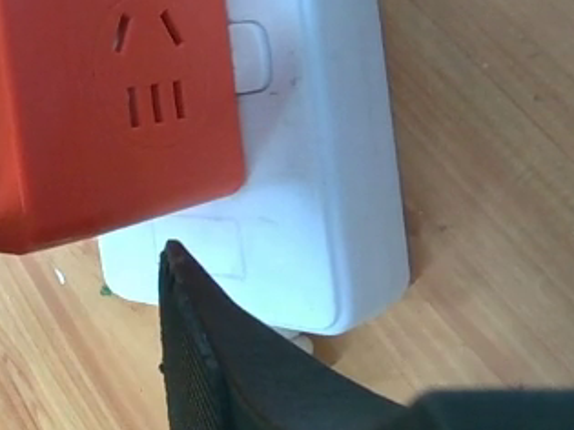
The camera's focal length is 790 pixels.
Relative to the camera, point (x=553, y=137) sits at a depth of 0.167 metres.
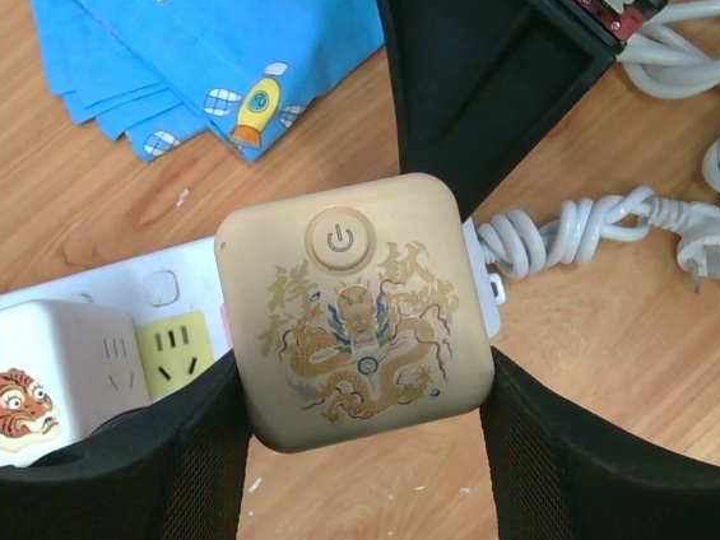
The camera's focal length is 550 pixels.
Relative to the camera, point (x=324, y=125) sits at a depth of 0.295 metres.
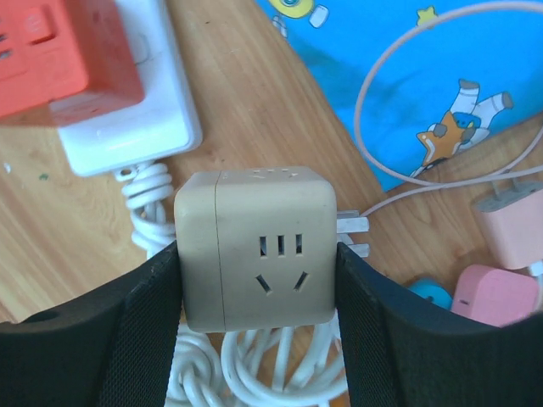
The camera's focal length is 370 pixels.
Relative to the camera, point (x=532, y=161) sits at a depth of 0.235 metres.
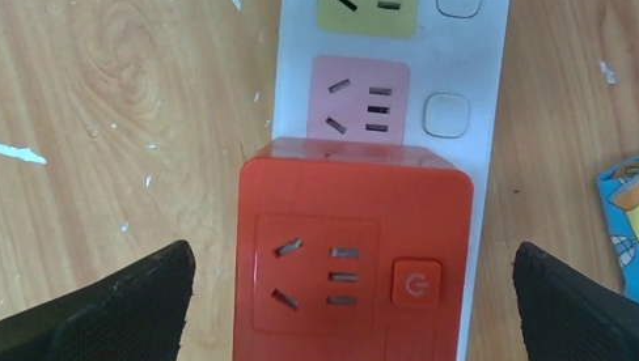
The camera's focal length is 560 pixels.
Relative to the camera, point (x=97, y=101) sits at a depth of 0.226 metres.
